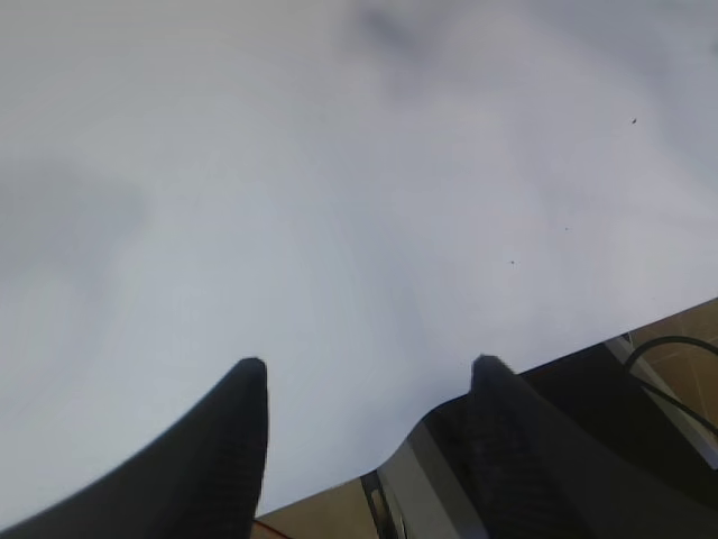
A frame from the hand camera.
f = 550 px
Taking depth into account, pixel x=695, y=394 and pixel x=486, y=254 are 1.259 m apart.
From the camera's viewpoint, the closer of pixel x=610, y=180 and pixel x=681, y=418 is pixel x=610, y=180.
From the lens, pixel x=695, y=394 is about 1.324 m away.
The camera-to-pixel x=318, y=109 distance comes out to 0.328 m.
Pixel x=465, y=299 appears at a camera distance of 0.348 m.
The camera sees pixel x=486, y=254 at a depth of 0.347 m.
